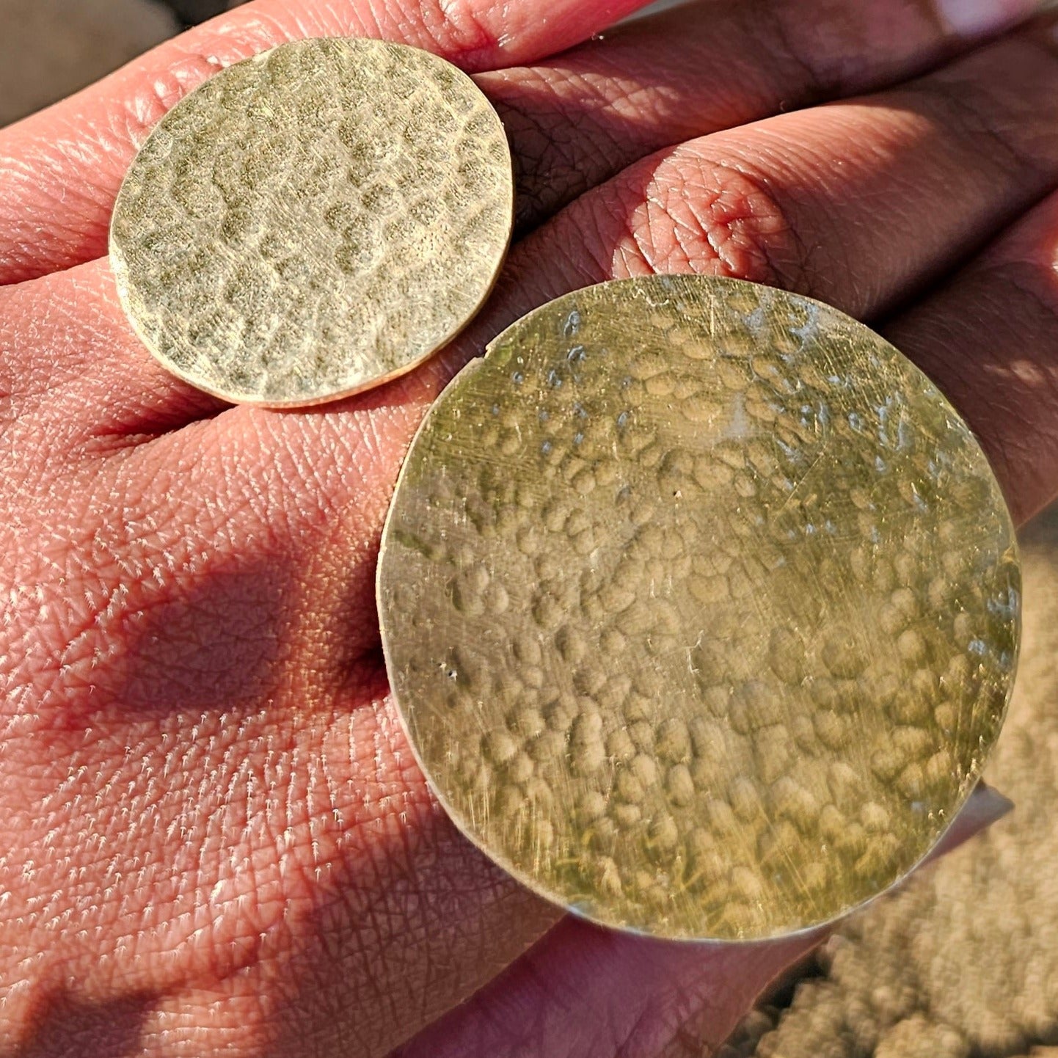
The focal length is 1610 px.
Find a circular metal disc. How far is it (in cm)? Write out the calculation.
Position in the image: (696, 605)
Edges: (585, 293), (818, 923)
Size in pixels = sqrt((818 - 585)^2 + (923 - 293)^2) = 672 px
True size: about 5.4 cm
Distance from the camera = focal length * true size / size in pixels = 1610 * 5.4 / 672 = 12.9 cm
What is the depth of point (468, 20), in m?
0.167
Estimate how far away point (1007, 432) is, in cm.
16.4
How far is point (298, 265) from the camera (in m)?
0.140
